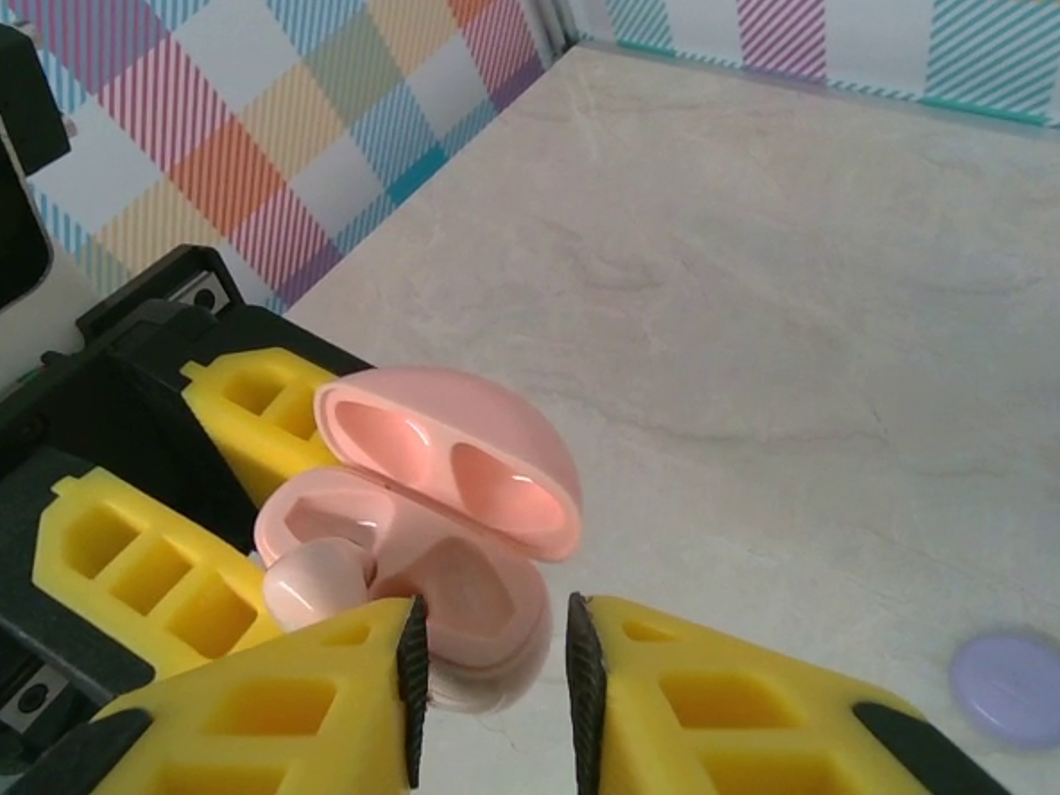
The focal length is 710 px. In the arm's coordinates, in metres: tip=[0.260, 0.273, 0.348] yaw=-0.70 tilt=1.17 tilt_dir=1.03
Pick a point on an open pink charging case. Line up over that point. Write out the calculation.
Open pink charging case: pixel (439, 491)
Going straight down, the gripper lands at: (504, 641)
Error right in the picture ≈ -0.009 m
Error up in the picture ≈ 0.024 m
Picture right, in the arm's axes = (cos(yaw), sin(yaw)) = (cos(-0.70), sin(-0.70)) = (0.765, -0.644)
Picture up, in the arm's axes = (-sin(yaw), cos(yaw)) = (0.644, 0.765)
Move = error right · picture right + error up · picture up = -0.009 · (0.765, -0.644) + 0.024 · (0.644, 0.765) = (0.009, 0.024) m
Target = tip + move = (0.260, 0.273) + (0.009, 0.024) = (0.269, 0.297) m
Distance to move = √(0.009² + 0.024²) = 0.026 m
Lined up before the move (within 0.02 m)? 0.026 ≥ 0.02, so no
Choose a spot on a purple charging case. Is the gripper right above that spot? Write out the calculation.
Purple charging case: pixel (1016, 688)
Going straight down, the gripper lands at: (504, 641)
Error right in the picture ≈ 0.135 m
Error up in the picture ≈ 0.055 m (measured in the arm's xy plane; from this camera angle, the point appears below the landing spot)
Picture right, in the arm's axes = (cos(yaw), sin(yaw)) = (cos(-0.70), sin(-0.70)) = (0.765, -0.644)
Picture up, in the arm's axes = (-sin(yaw), cos(yaw)) = (0.644, 0.765)
Move = error right · picture right + error up · picture up = 0.135 · (0.765, -0.644) + 0.055 · (0.644, 0.765) = (0.139, -0.045) m
Target = tip + move = (0.260, 0.273) + (0.139, -0.045) = (0.399, 0.228) m
Distance to move = √(0.139² + (-0.045)²) = 0.146 m
Lined up (within 0.02 m)? 0.146 ≥ 0.02, so no
